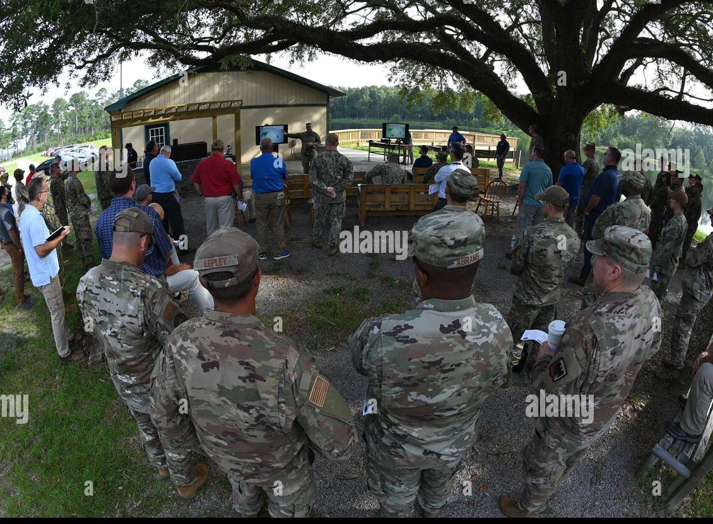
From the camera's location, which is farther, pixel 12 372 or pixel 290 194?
pixel 290 194

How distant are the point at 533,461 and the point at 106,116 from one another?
18.5 metres

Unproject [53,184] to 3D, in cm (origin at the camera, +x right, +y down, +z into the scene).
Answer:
(-620, -159, 1027)

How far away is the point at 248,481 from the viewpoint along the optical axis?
3198mm

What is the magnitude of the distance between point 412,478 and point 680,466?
9.39 feet

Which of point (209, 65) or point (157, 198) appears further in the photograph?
point (209, 65)

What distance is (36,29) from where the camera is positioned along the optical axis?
25.8ft

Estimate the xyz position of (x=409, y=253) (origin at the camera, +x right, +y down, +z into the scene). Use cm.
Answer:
(38, -6, 340)

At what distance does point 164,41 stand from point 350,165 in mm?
5261

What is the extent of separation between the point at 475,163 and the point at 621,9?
23.6ft

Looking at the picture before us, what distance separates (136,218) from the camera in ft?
13.2

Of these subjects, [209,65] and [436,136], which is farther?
[436,136]

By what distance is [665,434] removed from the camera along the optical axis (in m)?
4.79

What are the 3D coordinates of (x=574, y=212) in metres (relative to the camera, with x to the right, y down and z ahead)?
(4.75, -1.07, 10.46)

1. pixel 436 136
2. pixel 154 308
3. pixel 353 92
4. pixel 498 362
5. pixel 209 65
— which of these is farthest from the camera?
pixel 353 92

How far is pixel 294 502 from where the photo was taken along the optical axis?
3.32 m

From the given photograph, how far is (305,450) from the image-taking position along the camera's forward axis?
10.8ft

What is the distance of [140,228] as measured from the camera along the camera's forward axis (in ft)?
13.2

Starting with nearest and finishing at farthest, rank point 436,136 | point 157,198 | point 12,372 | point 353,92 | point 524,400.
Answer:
point 524,400 → point 12,372 → point 157,198 → point 436,136 → point 353,92

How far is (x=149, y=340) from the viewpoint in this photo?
13.2 feet

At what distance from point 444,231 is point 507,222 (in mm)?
10399

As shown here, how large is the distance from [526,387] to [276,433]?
3.87 meters

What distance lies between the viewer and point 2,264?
37.8 ft
